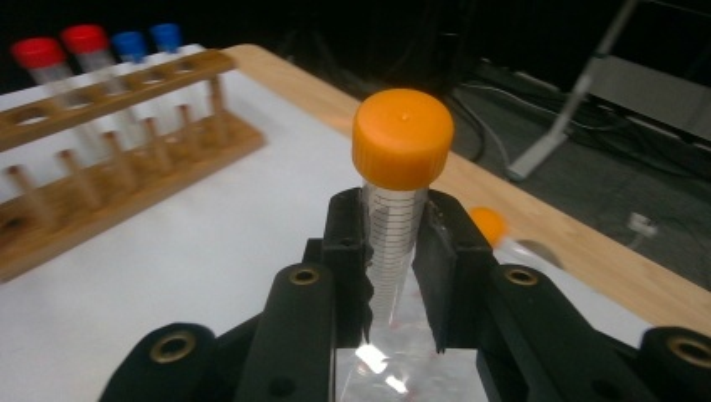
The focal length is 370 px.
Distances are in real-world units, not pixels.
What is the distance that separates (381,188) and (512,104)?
192.8cm

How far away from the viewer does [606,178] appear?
4.695 feet

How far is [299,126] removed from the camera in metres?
0.43

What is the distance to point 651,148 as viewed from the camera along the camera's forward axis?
5.253 feet

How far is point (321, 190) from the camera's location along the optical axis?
35.4 centimetres

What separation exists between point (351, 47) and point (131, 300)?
59.08 inches

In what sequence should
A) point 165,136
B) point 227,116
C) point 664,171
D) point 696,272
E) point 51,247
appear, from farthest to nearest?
1. point 664,171
2. point 696,272
3. point 227,116
4. point 165,136
5. point 51,247

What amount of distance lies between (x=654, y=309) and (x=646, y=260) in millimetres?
57

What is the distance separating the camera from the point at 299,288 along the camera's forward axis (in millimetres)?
65

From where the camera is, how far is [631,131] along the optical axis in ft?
5.48

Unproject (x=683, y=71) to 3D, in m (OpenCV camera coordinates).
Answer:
(1.324, -0.522, 1.462)

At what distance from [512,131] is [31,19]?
1645mm

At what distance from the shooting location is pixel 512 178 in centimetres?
136.3

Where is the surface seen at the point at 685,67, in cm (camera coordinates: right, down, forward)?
(132.2, -53.2, 145.3)

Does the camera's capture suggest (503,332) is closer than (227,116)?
Yes

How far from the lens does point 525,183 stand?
4.492 ft

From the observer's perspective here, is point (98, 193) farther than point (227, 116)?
No

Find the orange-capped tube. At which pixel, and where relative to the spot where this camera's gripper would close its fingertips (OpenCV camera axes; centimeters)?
(399,201), offset (0.0, -0.6, -3.9)
